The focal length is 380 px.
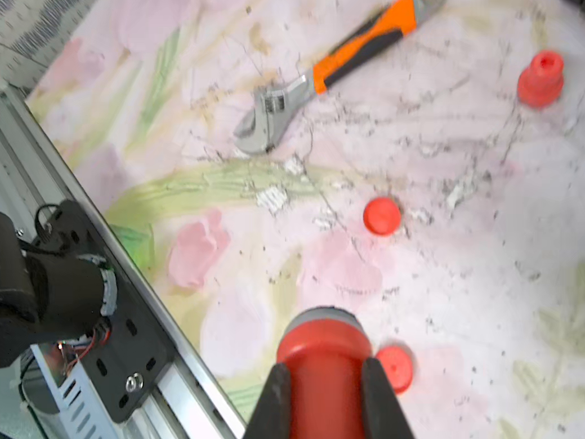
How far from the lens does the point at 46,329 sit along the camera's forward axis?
30.5cm

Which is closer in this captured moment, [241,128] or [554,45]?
[554,45]

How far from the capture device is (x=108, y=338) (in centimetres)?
34.9

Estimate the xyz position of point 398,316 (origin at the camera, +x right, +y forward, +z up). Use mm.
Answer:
(73, 261, -59)

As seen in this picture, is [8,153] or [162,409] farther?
[8,153]

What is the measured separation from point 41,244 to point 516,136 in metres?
0.434

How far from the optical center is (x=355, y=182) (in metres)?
0.285

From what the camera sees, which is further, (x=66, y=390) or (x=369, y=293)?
(x=66, y=390)

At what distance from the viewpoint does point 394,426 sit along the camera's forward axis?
7.1 cm

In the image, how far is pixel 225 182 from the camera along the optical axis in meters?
0.335

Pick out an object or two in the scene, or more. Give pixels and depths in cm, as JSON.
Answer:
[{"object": "red stamp", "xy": [326, 427], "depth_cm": 7.6}]

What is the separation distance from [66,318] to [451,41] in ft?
1.172

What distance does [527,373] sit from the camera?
0.743 feet

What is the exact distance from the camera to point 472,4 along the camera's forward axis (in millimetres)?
263

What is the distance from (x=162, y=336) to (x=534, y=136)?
1.035 feet

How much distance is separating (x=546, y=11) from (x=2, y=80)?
60.1 centimetres

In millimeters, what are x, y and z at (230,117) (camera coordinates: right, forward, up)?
(-56, 343, 89)

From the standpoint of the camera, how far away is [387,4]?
29.1cm
